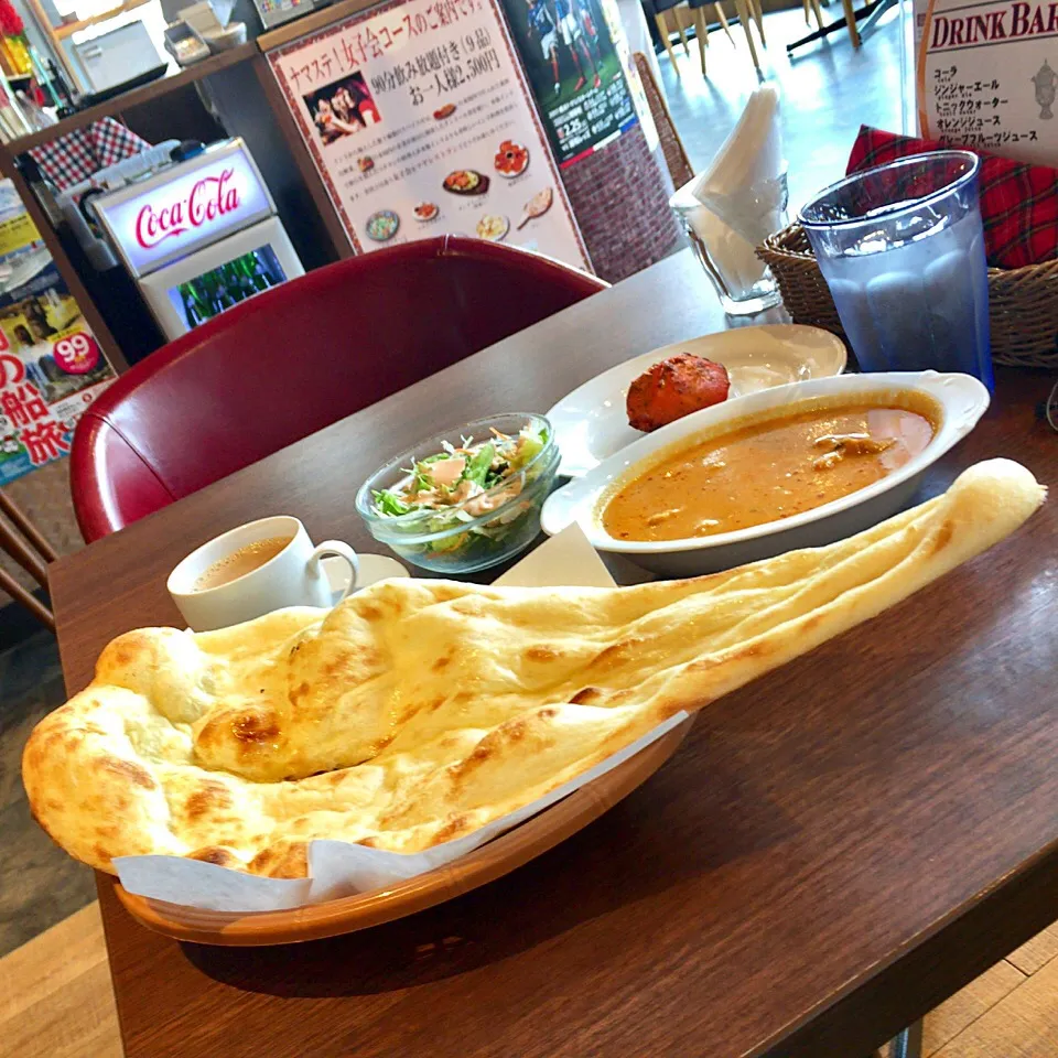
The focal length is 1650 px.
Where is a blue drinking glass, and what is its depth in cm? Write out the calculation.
Pixel: (908, 263)
Edges: (882, 166), (937, 369)
Span in pixels = √((937 − 882)² + (369 − 166)²) = 210 px
True span ≈ 10.3 cm
Distance from the camera = focal length × true span / span in pixels = 1650 × 10.3 / 210 = 80.9 cm
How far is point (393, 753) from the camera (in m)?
0.652
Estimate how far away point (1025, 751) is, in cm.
60.3
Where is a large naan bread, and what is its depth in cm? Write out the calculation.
Pixel: (446, 691)
Edges: (30, 799), (1040, 498)
Span in pixels = √((1040 − 30)² + (799 − 498)²) = 1054 px
True span ≈ 41.5 cm
Distance from the camera = focal length × true span / span in pixels = 1650 × 41.5 / 1054 = 65.0 cm
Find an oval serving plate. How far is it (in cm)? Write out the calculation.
Pixel: (423, 884)
Edges: (159, 932), (692, 721)
Span in pixels = √((692 − 159)² + (932 − 721)²) = 573 px
True span ≈ 20.2 cm
Distance from the camera = focal length × true span / span in pixels = 1650 × 20.2 / 573 = 58.2 cm
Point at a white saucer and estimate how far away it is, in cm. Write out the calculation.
Pixel: (733, 349)
Edges: (554, 431), (832, 334)
Span in pixels = √((832 − 554)² + (431 − 334)²) = 294 px
True span ≈ 16.9 cm
Distance from the camera = focal length × true span / span in pixels = 1650 × 16.9 / 294 = 94.8 cm
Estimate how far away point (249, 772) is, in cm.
67.3
